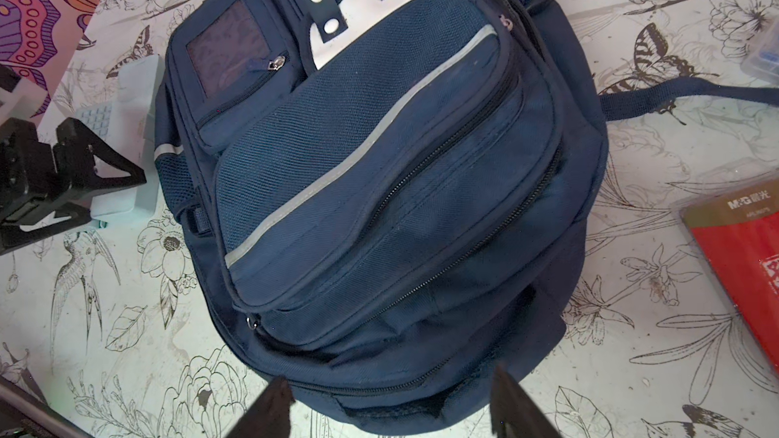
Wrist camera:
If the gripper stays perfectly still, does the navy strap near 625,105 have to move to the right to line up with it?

No.

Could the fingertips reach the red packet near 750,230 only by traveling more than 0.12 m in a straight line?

Yes.

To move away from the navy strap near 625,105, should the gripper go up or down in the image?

down

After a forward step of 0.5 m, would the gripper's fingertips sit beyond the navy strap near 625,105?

Yes.

